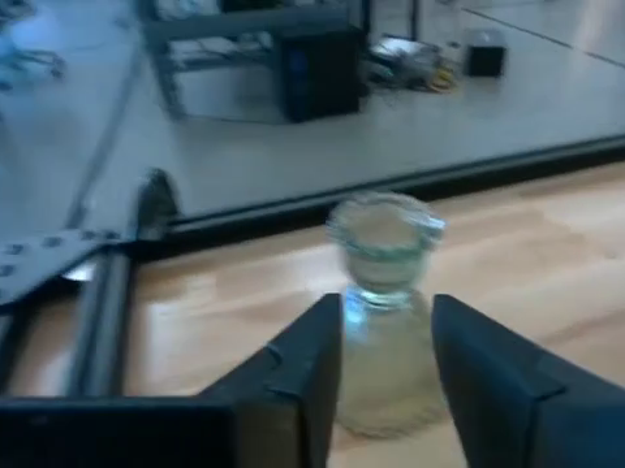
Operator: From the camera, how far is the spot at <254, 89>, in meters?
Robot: 3.069
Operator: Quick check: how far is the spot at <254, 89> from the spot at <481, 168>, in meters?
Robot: 2.969
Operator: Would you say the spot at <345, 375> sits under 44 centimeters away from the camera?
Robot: Yes.
